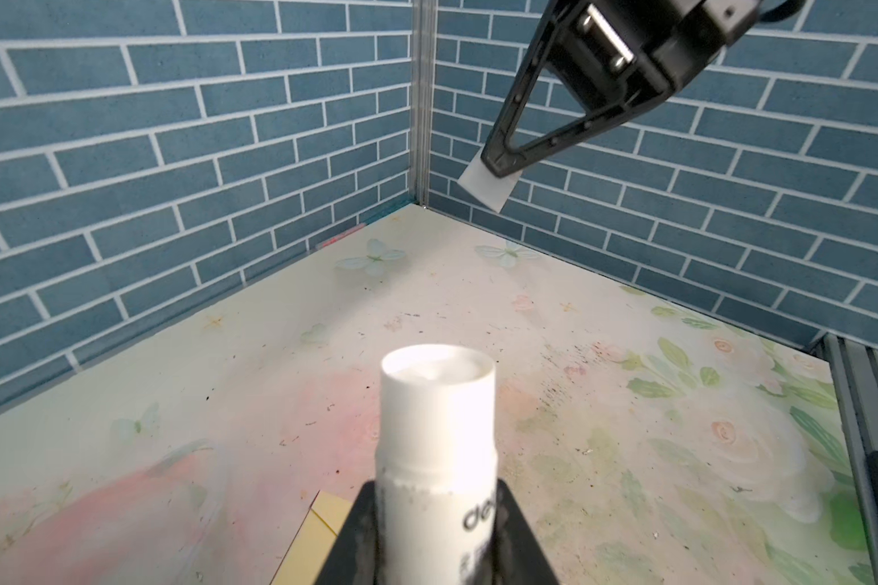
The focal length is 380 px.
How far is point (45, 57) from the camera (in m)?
0.351
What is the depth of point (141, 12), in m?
0.393
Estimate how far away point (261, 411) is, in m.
0.404
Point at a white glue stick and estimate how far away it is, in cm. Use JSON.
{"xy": [436, 444], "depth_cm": 7.0}
